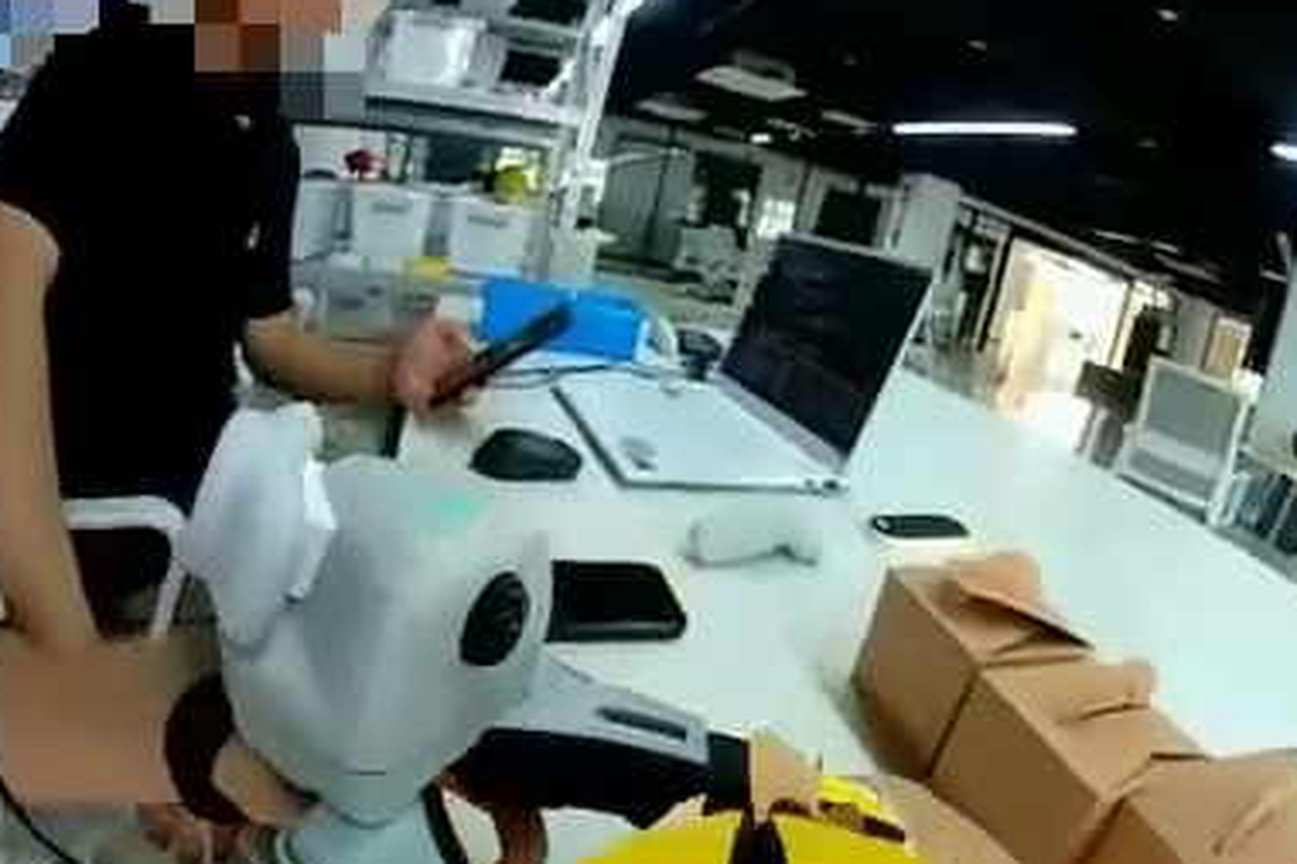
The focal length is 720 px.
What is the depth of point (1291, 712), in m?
0.501
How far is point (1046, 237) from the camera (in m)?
5.269
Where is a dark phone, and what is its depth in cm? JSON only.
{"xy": [913, 527], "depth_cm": 70.4}
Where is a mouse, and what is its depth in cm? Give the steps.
Pixel: (510, 455)
Opposite edges: (472, 454), (578, 454)
Apparent size = 578 - 472 = 106 px
Actual size ~ 9.7 cm
Distance from the camera = focal length * actual size / apparent size = 720 * 9.7 / 106 = 65.9 cm
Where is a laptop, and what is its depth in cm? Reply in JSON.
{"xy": [766, 425], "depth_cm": 89.8}
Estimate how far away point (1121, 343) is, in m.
5.285
